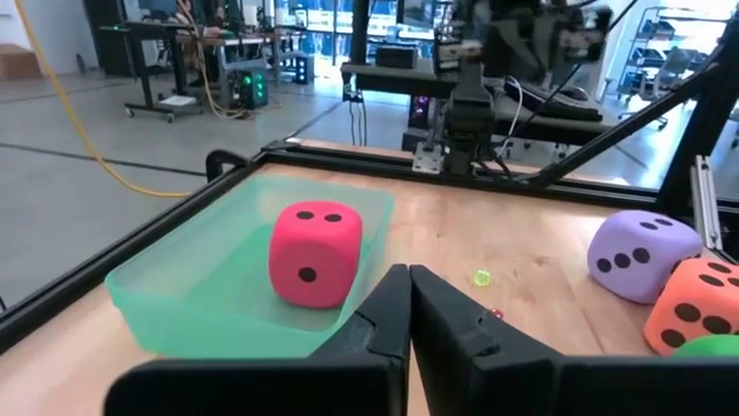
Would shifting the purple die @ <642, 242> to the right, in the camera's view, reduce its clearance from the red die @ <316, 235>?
No.

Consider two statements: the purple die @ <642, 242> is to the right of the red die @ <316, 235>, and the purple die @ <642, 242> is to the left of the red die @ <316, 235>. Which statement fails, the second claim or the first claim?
The second claim.

